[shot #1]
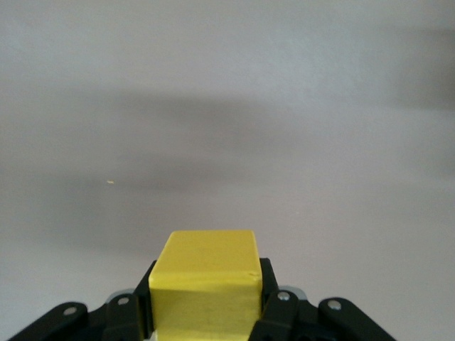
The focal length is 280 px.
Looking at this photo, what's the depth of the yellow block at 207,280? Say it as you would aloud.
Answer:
twelve centimetres
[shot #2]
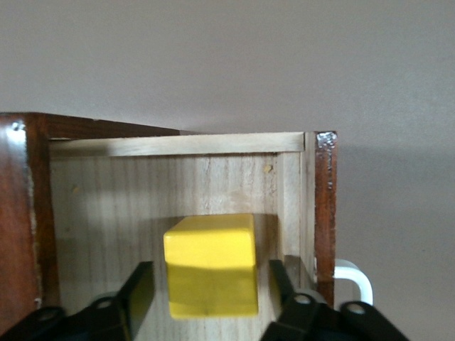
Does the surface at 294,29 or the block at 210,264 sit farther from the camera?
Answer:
the surface at 294,29
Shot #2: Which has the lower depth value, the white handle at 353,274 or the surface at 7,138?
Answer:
the surface at 7,138
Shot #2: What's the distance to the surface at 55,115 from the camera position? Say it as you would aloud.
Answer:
thirteen centimetres
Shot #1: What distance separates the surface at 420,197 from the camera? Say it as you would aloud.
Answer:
forty-two centimetres
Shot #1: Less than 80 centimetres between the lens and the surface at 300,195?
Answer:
yep
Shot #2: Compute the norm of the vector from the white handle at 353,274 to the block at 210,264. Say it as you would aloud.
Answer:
eight centimetres
